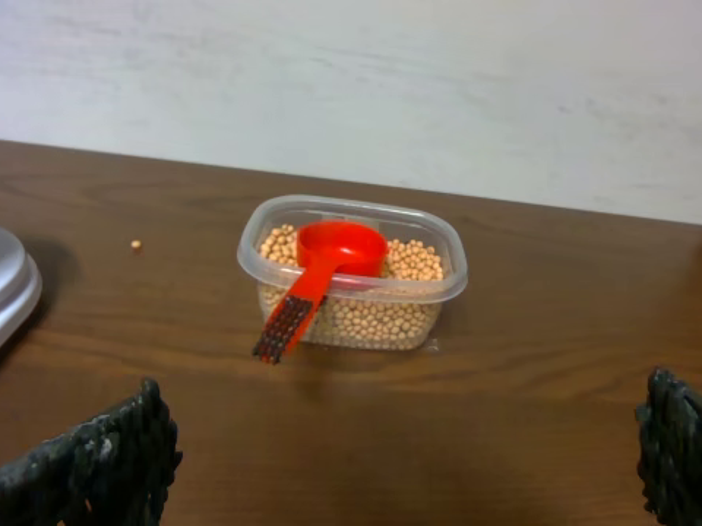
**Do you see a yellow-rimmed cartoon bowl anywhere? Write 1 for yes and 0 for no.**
0

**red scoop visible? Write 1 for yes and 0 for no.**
1

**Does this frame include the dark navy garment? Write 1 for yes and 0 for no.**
0

